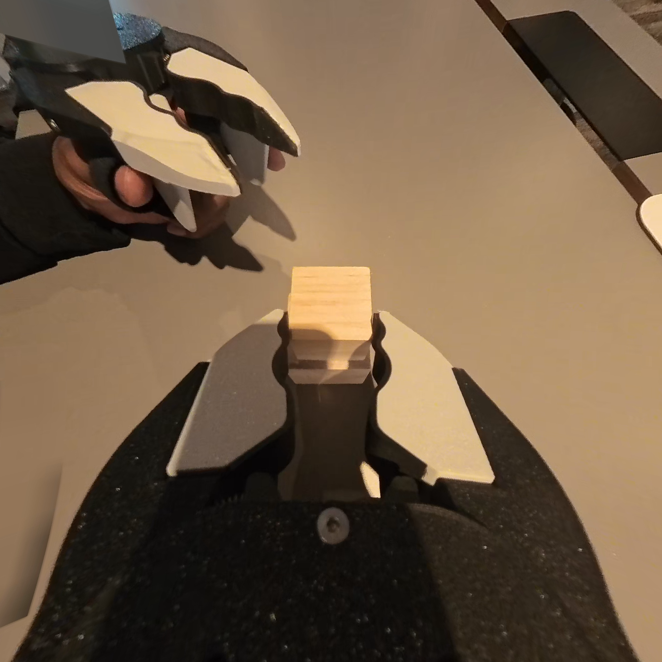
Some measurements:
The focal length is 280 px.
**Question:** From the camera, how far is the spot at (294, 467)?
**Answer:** 18.9 centimetres.

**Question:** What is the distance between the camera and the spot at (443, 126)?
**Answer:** 30.0 centimetres.

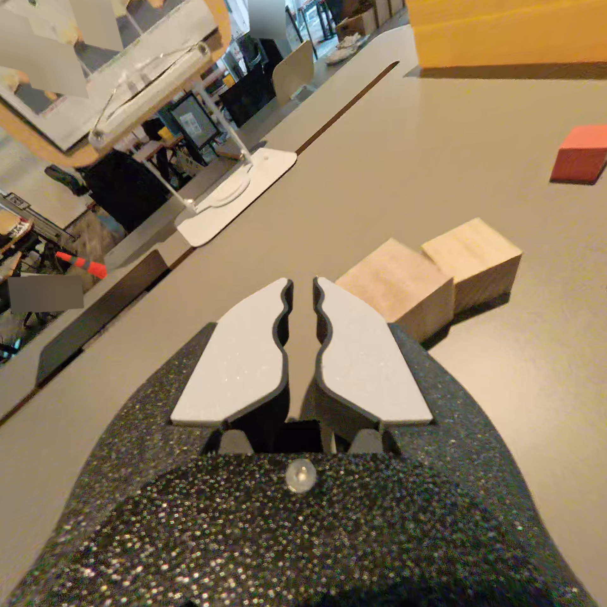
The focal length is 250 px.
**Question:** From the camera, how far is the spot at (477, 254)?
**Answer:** 15.2 centimetres.

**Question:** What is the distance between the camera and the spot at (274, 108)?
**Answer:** 199.0 centimetres.

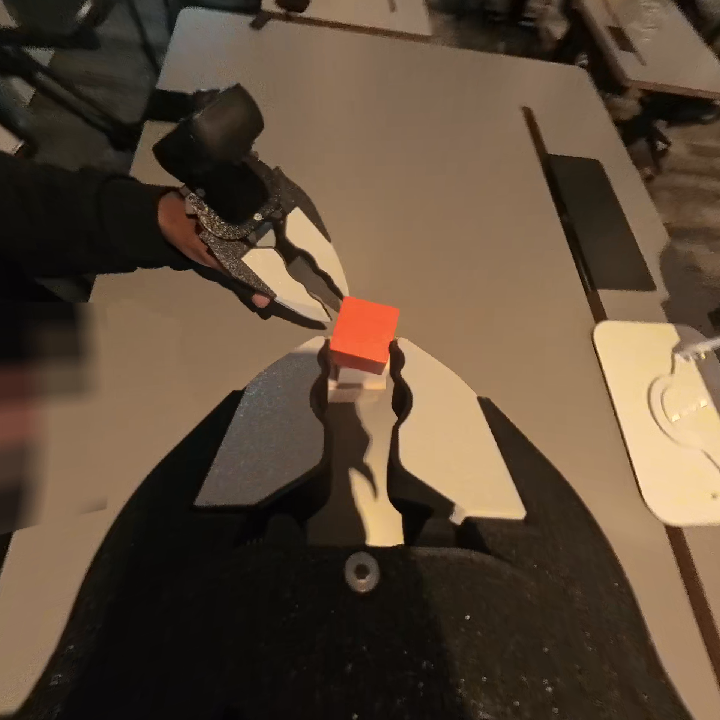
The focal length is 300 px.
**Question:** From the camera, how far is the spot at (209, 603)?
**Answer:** 4.5 centimetres.

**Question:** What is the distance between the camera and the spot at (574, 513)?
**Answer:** 6.1 centimetres.

